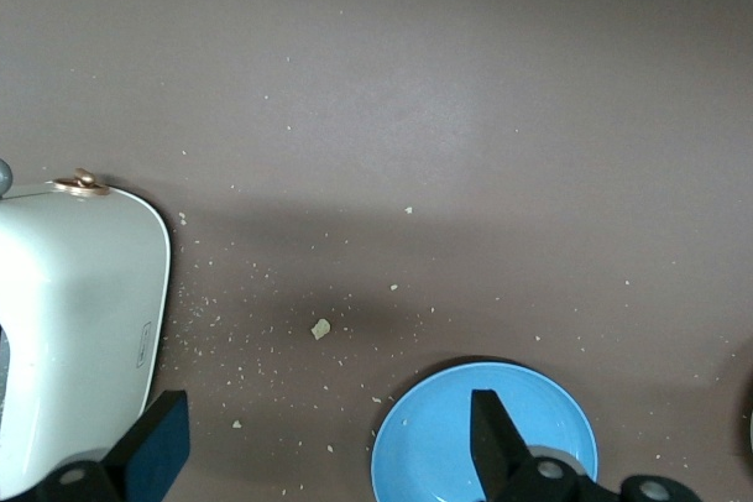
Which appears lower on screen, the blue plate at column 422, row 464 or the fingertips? The blue plate at column 422, row 464
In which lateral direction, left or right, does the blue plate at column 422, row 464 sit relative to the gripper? right
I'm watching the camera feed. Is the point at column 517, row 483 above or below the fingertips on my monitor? Below
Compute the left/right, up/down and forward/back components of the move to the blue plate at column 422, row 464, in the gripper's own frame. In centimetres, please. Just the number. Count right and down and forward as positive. (6.6, 18.6, 25.8)
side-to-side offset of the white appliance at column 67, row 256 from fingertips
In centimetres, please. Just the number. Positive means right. -16.4
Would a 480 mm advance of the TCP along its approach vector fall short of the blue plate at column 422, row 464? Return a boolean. False
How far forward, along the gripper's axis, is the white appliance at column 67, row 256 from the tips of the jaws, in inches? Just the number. 4.7
